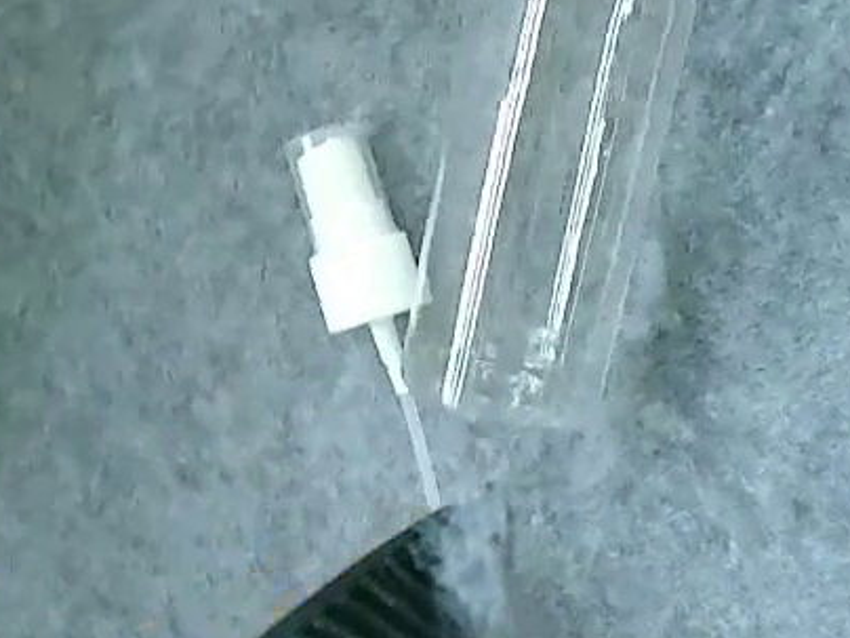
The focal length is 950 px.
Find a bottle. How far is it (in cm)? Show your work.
Pixel: (573, 53)
Endpoints: (456, 116), (655, 163)
Apparent size = sqrt((655 - 456)^2 + (163 - 116)^2) = 204 px
True size: about 4.4 cm
Distance = focal length * true size / apparent size = 950 * 4.4 / 204 = 20.5 cm
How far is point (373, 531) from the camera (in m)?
0.236
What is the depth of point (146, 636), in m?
0.263
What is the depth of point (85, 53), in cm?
22.1
